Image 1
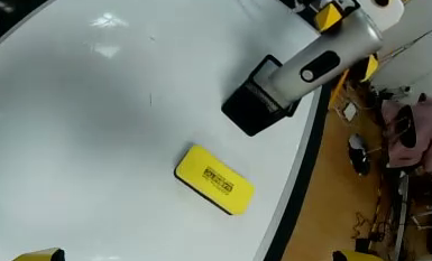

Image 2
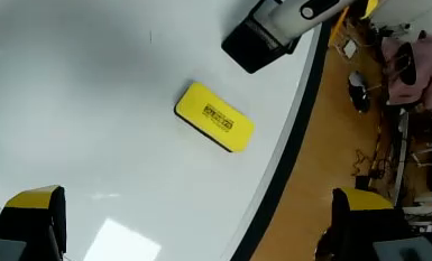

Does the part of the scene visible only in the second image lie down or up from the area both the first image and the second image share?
down
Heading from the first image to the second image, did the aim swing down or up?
down
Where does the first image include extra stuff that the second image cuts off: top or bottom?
top
